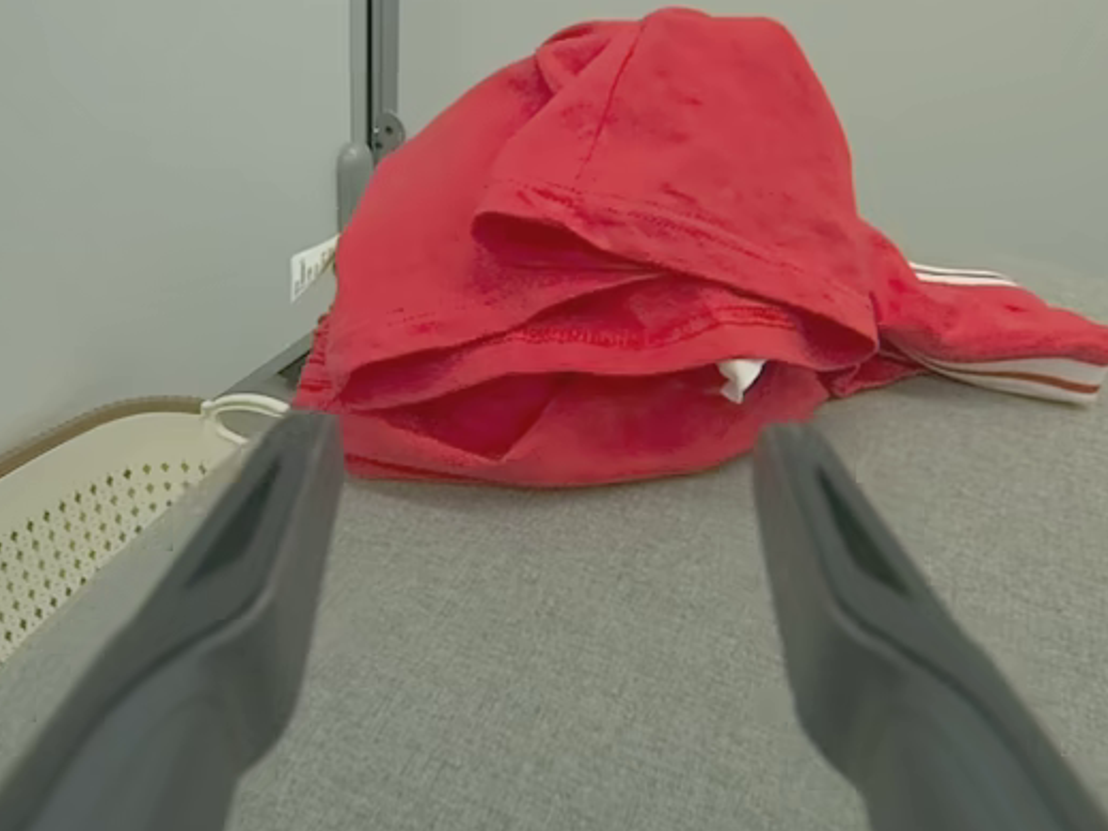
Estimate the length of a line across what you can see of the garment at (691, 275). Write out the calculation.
True size ≈ 14.4 cm
Edges: (645, 18), (725, 462)
Size in pixels = sqrt((725 - 645)^2 + (462 - 18)^2) = 451 px
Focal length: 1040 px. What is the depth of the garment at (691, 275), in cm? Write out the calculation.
Distance from the camera = focal length * true size / size in pixels = 1040 * 14.4 / 451 = 33.2 cm
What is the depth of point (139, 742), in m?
0.068
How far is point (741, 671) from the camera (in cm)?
27.9
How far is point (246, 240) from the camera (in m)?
0.875
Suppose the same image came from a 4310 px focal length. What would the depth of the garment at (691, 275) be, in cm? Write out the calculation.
Distance from the camera = focal length * true size / size in pixels = 4310 * 14.4 / 451 = 137.6 cm
